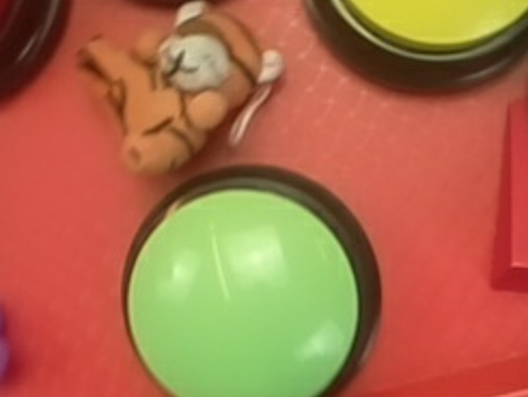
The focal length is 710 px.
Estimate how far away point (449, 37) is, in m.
0.208
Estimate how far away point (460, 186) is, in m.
0.243
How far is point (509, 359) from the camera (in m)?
0.246
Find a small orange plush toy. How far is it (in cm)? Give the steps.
Pixel: (171, 87)
Edges: (113, 113), (261, 49)
Span in pixels = sqrt((261 - 113)^2 + (113 - 49)^2) = 161 px
Physical span: about 5.0 cm
Depth = focal length * physical span / span in pixels = 710 * 5.0 / 161 = 22.0 cm
